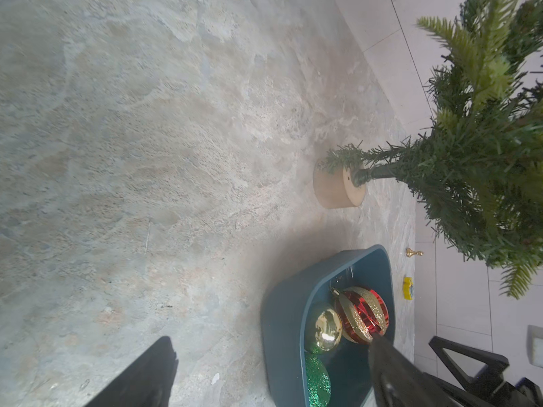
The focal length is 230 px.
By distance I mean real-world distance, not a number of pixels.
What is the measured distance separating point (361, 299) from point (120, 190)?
0.987ft

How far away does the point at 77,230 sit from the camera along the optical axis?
145mm

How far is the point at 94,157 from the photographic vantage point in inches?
6.10

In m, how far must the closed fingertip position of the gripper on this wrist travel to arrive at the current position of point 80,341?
0.13

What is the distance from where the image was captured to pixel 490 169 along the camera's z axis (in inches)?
7.35

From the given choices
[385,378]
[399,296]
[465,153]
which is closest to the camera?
[385,378]

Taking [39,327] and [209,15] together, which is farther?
[209,15]

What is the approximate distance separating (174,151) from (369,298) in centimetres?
29.7

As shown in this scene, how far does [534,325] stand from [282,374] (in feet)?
2.49

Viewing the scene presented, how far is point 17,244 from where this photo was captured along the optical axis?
0.13 meters

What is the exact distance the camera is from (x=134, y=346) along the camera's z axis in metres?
0.16

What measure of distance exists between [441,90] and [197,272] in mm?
278

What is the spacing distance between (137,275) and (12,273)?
0.06m

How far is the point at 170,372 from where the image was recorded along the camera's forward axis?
87 mm

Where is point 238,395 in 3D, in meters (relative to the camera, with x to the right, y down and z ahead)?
(-0.033, 0.177, 0.215)

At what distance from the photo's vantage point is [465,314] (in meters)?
0.65

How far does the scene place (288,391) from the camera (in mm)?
212

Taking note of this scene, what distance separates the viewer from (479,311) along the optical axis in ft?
2.07

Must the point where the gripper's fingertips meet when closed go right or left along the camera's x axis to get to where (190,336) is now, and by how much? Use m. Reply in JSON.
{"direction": "left", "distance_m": 0.069}

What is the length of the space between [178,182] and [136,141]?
41 mm

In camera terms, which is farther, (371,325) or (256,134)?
(371,325)

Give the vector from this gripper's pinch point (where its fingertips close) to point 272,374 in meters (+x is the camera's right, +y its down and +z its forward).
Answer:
(0.000, 0.113, 0.136)

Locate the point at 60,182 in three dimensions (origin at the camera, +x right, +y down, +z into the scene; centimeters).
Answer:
(-13.0, -1.2, 14.2)

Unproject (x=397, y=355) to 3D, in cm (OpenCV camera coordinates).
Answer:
(4.4, 4.9, 7.5)

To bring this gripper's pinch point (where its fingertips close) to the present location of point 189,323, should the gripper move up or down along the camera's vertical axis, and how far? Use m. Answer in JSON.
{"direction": "down", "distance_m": 0.040}

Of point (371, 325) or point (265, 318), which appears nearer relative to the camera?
point (265, 318)

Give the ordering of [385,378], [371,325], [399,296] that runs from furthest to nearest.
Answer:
[399,296], [371,325], [385,378]
